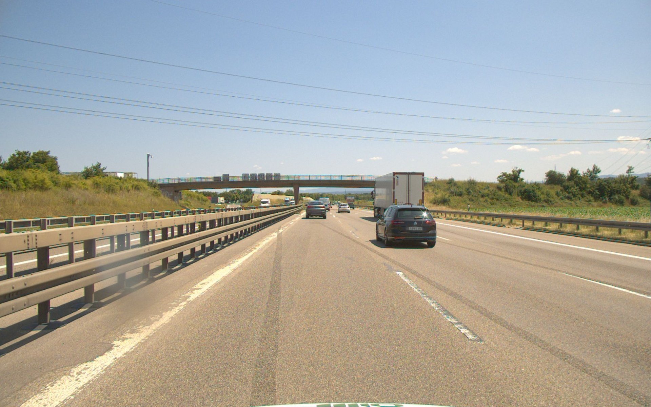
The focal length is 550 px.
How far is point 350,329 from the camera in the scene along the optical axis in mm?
6603

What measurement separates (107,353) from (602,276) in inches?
391

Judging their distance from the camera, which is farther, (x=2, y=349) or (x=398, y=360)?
(x=2, y=349)

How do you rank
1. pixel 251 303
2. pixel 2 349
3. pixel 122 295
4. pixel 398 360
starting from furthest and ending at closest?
pixel 122 295
pixel 251 303
pixel 2 349
pixel 398 360

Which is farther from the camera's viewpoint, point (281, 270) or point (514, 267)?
point (514, 267)

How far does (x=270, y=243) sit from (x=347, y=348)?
45.7ft

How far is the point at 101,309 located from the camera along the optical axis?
7718 mm

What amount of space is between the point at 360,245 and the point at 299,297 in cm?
1055

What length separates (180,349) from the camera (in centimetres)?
556

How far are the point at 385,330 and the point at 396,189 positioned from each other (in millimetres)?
37897

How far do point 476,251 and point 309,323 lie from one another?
1149 centimetres

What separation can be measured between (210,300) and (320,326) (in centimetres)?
232

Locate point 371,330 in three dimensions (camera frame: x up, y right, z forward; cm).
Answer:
(-147, 48, 648)

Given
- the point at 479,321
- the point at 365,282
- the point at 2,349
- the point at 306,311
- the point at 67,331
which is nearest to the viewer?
the point at 2,349

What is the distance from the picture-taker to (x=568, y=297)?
29.2ft

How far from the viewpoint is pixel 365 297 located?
29.0 ft

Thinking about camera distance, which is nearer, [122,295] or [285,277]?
[122,295]

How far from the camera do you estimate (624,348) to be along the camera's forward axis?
586 cm

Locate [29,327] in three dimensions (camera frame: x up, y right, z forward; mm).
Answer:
(-1464, -3650, 6637)

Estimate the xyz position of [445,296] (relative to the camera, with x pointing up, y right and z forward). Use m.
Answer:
(-1.50, 1.87, 8.92)

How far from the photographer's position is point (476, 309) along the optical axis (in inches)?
311

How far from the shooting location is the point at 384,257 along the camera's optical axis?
49.6 feet

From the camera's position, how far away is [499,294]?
9.28 metres
